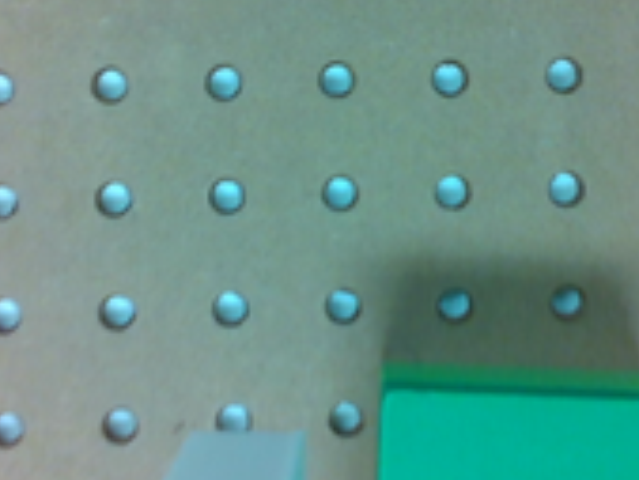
> distance camera pixel (x=402, y=179)
258 millimetres.
> I'd like the distance from the camera to pixel (x=274, y=224).
260 millimetres.
> What is the distance between the camera and pixel (x=538, y=421)?
229 millimetres.
> Is pixel (x=489, y=17) less than 600 millimetres away from where the picture was taken? True or false?
True.
> Work out how far pixel (x=383, y=202) is from the camera's viewpoint.
258 millimetres.
